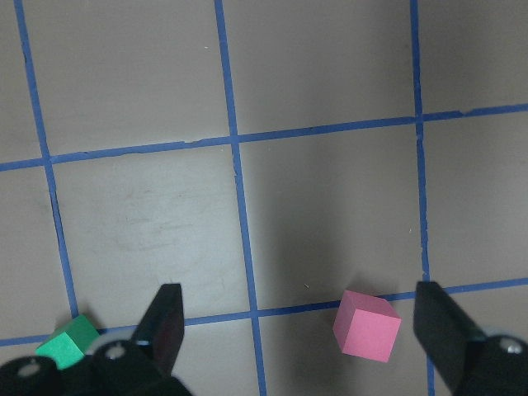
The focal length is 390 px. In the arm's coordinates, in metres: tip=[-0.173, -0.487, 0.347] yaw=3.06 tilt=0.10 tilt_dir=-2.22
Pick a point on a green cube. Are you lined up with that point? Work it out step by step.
Green cube: at (67, 346)
Where the gripper would land: (271, 193)
Error right in the picture ≈ -0.255 m
Error up in the picture ≈ -0.178 m
Picture right, in the arm's axes = (cos(yaw), sin(yaw)) = (cos(3.06), sin(3.06)) = (-0.997, 0.082)
Picture up, in the arm's axes = (-sin(yaw), cos(yaw)) = (-0.082, -0.997)
Move = error right × picture right + error up × picture up = -0.255 × (-0.997, 0.082) + (-0.178) × (-0.082, -0.997) = (0.269, 0.157) m
Target = tip + move = (-0.173, -0.487) + (0.269, 0.157) = (0.096, -0.330) m
Distance to move = √(0.269² + 0.157²) = 0.311 m
Lined up (within 0.02 m)? 0.311 ≥ 0.02, so no
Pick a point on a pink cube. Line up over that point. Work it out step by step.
Pink cube: at (367, 322)
Where the gripper would land: (271, 193)
Error right in the picture ≈ 0.114 m
Error up in the picture ≈ -0.153 m
Picture right, in the arm's axes = (cos(yaw), sin(yaw)) = (cos(3.06), sin(3.06)) = (-0.997, 0.082)
Picture up, in the arm's axes = (-sin(yaw), cos(yaw)) = (-0.082, -0.997)
Move = error right × picture right + error up × picture up = 0.114 × (-0.997, 0.082) + (-0.153) × (-0.082, -0.997) = (-0.101, 0.162) m
Target = tip + move = (-0.173, -0.487) + (-0.101, 0.162) = (-0.274, -0.325) m
Distance to move = √((-0.101)² + 0.162²) = 0.191 m
Lined up already (within 0.02 m)? 0.191 ≥ 0.02, so no
